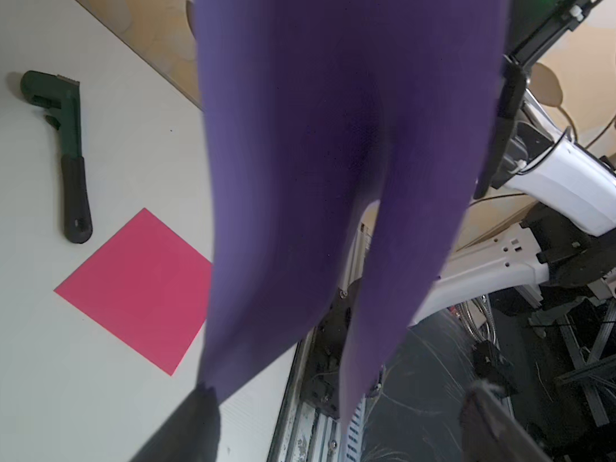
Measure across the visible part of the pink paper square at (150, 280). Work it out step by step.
Real span ≈ 13.6 cm
Opposite edges: (113, 333), (181, 239)
Apparent span = √((181 - 113)² + (333 - 239)²) = 116 px
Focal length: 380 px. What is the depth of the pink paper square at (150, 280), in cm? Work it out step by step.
Distance = focal length · real span / apparent span = 380 · 13.6 / 116 = 44.6 cm
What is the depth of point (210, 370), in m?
0.094
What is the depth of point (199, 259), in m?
0.516
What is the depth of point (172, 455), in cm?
7.2
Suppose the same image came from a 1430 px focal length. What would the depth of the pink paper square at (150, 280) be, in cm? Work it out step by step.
Distance = focal length · real span / apparent span = 1430 · 13.6 / 116 = 167.7 cm
